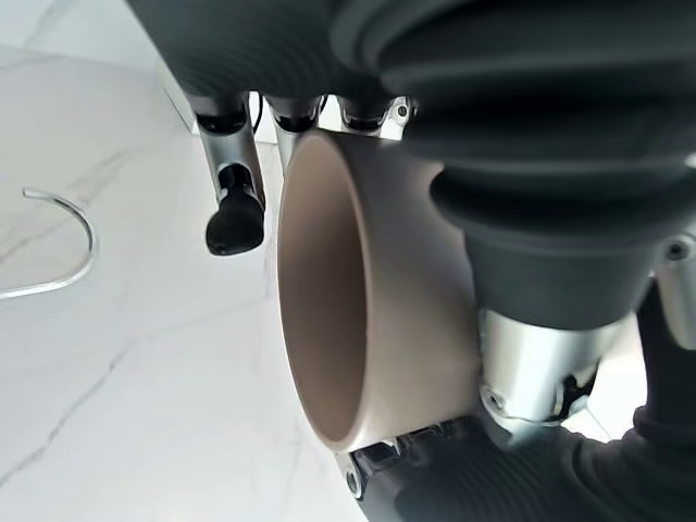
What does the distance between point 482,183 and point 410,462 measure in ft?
0.316

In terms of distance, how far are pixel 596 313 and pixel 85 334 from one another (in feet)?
1.866

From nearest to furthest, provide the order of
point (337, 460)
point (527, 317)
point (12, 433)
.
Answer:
point (527, 317), point (337, 460), point (12, 433)

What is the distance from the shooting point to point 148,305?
0.509 m

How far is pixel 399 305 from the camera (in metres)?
0.084

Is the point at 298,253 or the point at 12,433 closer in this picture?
the point at 298,253

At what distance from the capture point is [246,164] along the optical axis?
0.130 metres

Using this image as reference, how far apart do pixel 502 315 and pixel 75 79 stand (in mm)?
869

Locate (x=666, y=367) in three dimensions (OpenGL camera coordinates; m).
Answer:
(0.093, -0.026, -0.101)

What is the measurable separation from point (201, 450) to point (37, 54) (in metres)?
0.759

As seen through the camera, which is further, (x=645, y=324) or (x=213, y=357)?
(x=213, y=357)

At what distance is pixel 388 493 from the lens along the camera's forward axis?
0.372 feet

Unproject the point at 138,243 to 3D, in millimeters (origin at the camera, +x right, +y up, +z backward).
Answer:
(-348, 60, -548)

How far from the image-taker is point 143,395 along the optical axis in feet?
1.481

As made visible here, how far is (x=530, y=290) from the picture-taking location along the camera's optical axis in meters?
0.065

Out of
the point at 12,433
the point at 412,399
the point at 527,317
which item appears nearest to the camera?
the point at 527,317

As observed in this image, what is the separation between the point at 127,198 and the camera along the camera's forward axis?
22.63 inches

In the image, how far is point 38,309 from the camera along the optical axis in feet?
1.464

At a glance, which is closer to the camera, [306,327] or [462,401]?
[462,401]

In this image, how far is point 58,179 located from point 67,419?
0.365 metres

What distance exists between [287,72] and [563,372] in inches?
3.45

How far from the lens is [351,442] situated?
0.323 feet

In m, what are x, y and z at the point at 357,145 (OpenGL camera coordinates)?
(0.000, 0.036, -0.091)
